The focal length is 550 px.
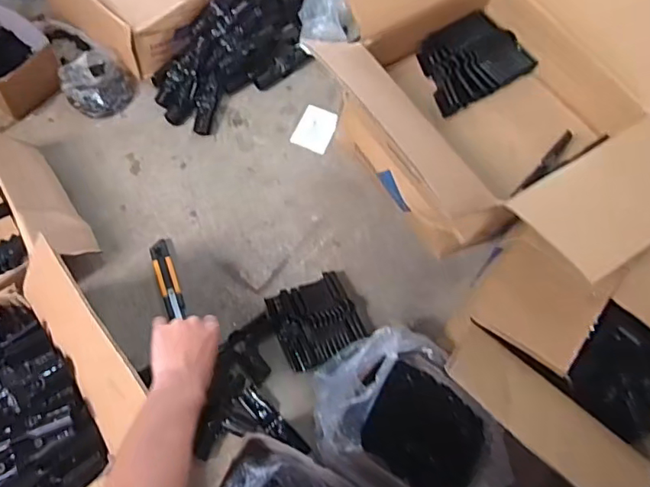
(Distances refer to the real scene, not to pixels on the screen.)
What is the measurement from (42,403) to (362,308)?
1.617 ft

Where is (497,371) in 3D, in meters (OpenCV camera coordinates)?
(0.212, 0.163, 0.741)

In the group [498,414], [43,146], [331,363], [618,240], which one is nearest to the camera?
[498,414]

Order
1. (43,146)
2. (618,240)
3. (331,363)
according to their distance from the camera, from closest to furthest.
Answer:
(618,240) → (331,363) → (43,146)

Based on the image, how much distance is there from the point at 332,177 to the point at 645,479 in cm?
62.5

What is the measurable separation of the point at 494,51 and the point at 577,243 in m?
0.359

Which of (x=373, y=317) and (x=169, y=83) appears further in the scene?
(x=169, y=83)

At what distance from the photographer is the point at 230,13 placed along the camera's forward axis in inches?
40.62

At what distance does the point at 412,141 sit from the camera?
2.258 feet

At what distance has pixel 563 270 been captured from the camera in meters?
0.847

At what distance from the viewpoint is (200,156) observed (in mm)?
1007

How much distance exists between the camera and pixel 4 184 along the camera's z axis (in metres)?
0.782

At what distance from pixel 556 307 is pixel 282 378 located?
0.400 meters

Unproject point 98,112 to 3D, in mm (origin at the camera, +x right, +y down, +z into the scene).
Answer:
(-434, -249, 1006)

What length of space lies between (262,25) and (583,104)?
22.12 inches

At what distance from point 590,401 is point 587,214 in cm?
27.5

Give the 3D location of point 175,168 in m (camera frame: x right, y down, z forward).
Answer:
(-0.278, -0.138, 0.990)

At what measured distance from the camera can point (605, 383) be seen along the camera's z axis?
2.777 ft

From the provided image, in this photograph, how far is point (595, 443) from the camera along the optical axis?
71.0cm

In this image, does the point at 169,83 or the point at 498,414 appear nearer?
the point at 498,414

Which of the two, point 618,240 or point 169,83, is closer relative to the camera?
point 618,240

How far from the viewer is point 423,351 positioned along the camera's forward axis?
79.6 centimetres

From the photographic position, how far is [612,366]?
85.1 cm
